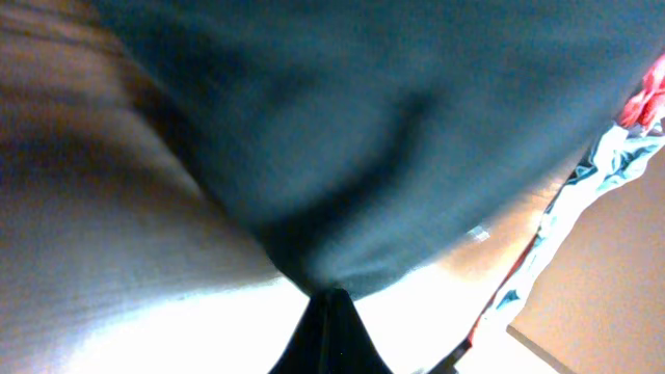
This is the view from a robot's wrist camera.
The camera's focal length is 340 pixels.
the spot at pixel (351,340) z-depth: 2.6 inches
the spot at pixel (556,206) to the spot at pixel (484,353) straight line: 17.3 inches
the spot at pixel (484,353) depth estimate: 29.0 inches
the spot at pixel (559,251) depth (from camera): 33.8 inches
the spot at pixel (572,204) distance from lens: 19.6 inches
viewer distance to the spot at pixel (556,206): 18.1 inches
